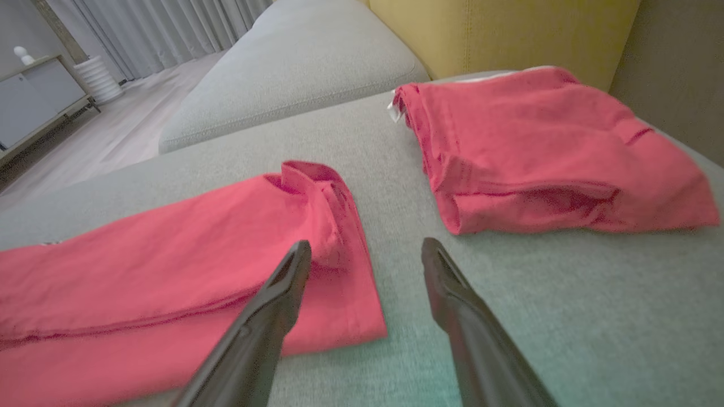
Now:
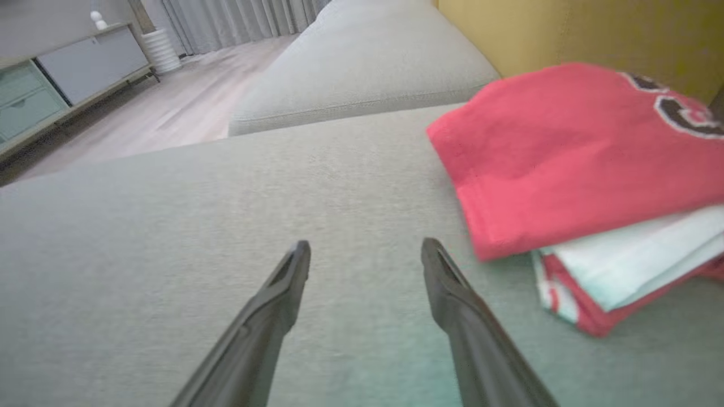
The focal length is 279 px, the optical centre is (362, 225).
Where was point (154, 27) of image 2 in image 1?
[86, 56]
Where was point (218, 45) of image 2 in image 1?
[159, 67]
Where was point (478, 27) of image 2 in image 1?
[401, 20]
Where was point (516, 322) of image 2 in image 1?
[395, 299]
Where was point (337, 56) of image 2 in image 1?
[263, 63]
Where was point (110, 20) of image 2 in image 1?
[37, 53]
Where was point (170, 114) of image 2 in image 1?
[113, 144]
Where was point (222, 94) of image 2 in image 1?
[166, 116]
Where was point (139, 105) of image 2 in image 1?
[80, 139]
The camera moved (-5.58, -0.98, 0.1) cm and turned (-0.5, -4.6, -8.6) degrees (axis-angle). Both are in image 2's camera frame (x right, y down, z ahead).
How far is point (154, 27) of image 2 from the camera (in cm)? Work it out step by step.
Same point in image 1: (86, 56)
Lens distortion: too large to triangulate
Estimated depth ≈ 257.7 cm
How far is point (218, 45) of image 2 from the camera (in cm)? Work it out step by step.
Same point in image 1: (159, 67)
Lens distortion: small
Corrected for the turn = (159, 67) rotated by (0.5, 4.6, 8.6) degrees = (215, 46)
Parallax in x = 215 - 218 = -3 px, too small to triangulate
Estimated depth ≈ 316.7 cm
